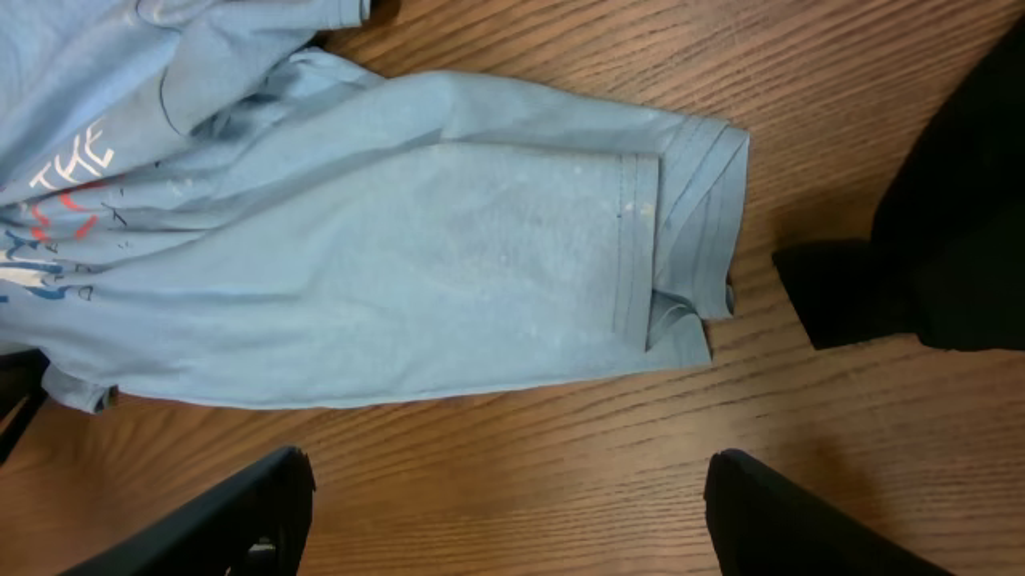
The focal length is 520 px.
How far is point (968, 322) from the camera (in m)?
0.18
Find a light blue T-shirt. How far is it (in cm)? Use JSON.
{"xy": [308, 232], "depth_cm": 31.2}
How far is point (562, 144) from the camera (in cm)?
24.9
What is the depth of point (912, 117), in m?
0.20
